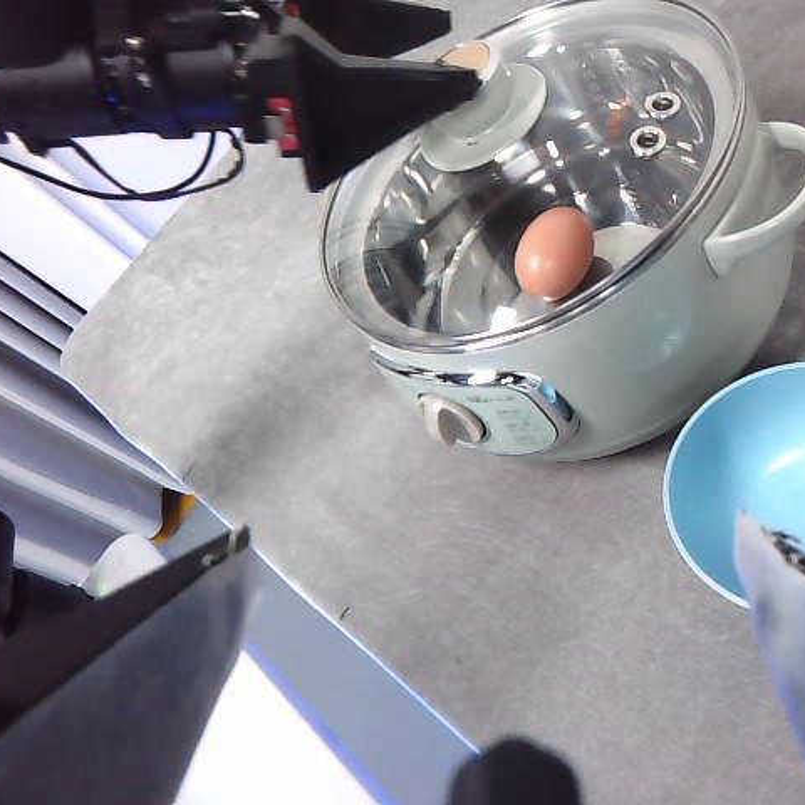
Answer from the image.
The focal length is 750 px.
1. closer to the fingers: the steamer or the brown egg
the steamer
